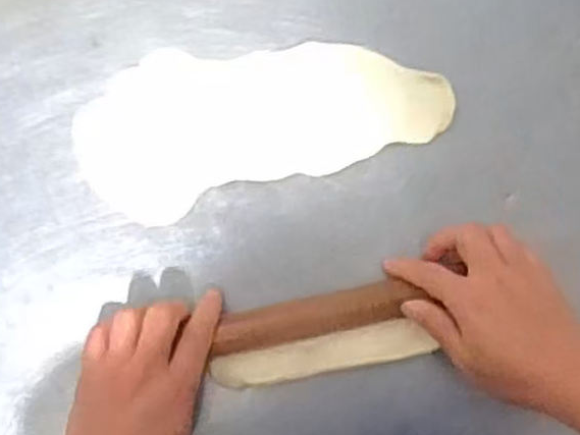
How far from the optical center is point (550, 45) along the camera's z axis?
536 mm

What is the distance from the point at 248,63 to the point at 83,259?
0.576ft

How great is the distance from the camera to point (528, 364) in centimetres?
43.1

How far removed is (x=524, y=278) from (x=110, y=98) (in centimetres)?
30.2

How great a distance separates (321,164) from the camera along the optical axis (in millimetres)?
519

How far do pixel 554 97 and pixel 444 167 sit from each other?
0.313ft

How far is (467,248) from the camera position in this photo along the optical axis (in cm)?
48.2

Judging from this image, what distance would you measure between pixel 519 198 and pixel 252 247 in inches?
7.60

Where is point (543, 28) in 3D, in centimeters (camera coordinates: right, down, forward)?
(17.8, -13.0, 53.5)

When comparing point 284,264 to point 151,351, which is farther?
point 284,264

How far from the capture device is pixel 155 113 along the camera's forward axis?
1.722 feet

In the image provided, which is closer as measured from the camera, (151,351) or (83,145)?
(151,351)

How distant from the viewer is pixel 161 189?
520 mm

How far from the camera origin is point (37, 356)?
1.690ft

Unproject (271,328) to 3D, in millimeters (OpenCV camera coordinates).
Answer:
(-12, 76, 497)

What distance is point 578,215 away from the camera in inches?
20.92

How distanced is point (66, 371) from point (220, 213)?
0.506 ft

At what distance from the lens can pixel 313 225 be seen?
20.65 inches

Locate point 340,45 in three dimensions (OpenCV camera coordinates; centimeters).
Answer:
(3.6, -11.6, 52.9)

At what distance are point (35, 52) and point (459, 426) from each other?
38.8 cm
